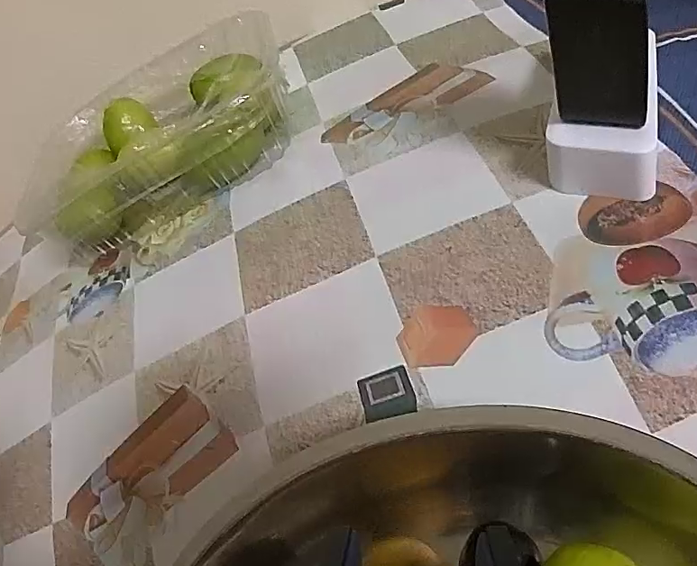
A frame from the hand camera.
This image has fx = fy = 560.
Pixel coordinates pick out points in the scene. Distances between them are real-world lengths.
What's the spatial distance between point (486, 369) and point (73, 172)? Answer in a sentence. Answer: As the crow flies, point (486, 369) to point (73, 172) is 29.9 cm.
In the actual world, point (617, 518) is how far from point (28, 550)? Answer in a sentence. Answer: As the crow flies, point (617, 518) to point (28, 550) is 27.1 cm.
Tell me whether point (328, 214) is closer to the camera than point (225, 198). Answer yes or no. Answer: Yes.
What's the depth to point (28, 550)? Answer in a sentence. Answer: The camera depth at point (28, 550) is 22.6 cm.
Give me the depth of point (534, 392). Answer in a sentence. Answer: The camera is separated from point (534, 392) by 18.1 cm.
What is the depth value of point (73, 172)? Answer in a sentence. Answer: Along the camera's viewing axis, point (73, 172) is 33.9 cm out.
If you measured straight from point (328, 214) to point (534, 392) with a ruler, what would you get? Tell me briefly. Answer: Straight-line distance, point (328, 214) to point (534, 392): 13.9 cm.
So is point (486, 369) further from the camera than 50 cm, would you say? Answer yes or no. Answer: No.
